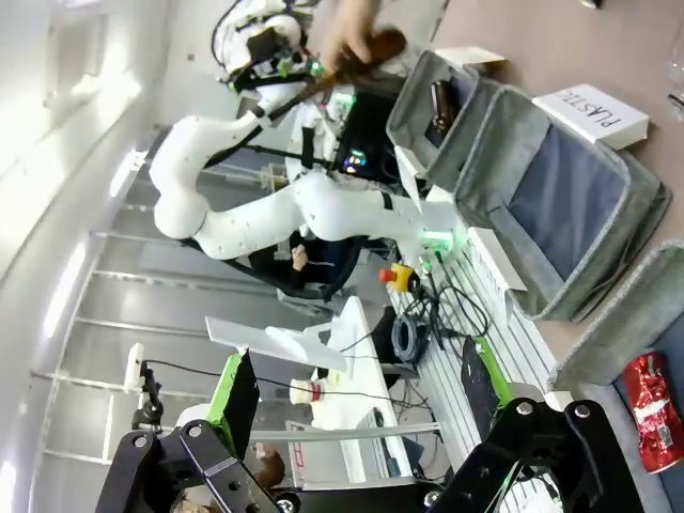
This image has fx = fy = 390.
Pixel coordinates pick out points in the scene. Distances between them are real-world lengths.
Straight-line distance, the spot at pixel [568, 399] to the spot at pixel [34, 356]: 3.1 meters.
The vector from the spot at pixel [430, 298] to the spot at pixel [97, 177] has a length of 3.7 meters.
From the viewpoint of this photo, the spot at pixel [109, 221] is 3.6 meters away.
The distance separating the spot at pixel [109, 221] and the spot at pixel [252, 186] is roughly 2.4 meters.
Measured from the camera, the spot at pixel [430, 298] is 1.0 meters away.
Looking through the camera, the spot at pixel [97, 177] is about 3.3 meters away.
